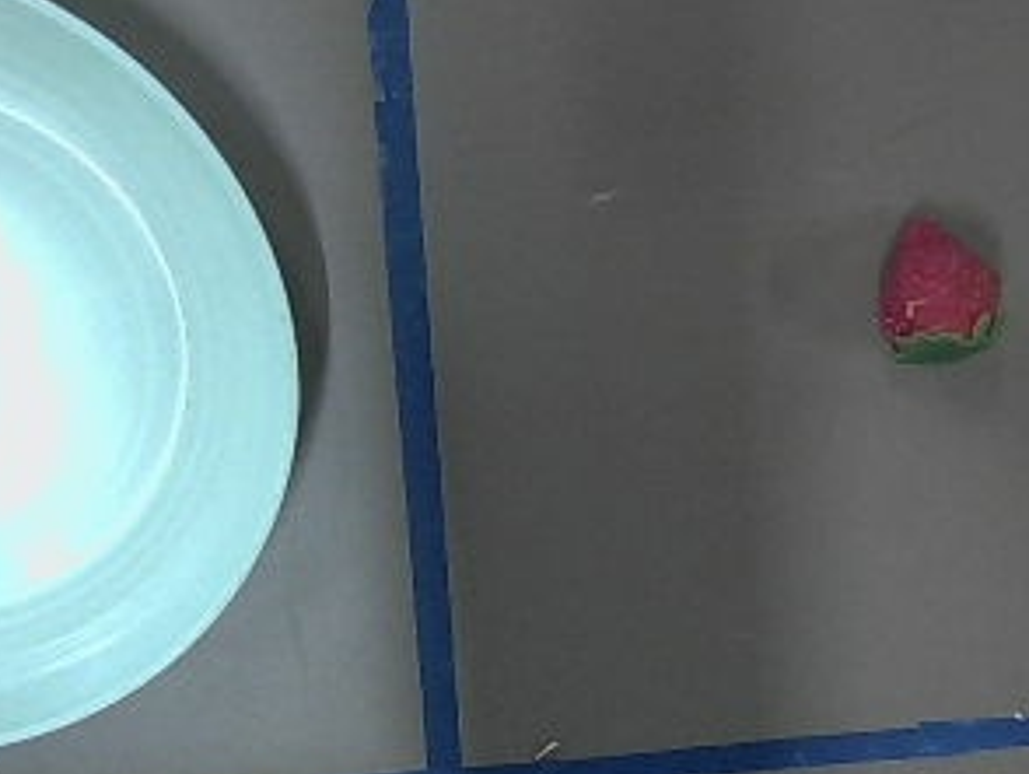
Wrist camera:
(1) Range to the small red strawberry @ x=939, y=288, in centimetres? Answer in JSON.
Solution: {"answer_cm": 40.6}
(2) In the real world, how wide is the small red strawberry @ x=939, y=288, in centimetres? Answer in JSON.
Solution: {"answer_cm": 2.9}
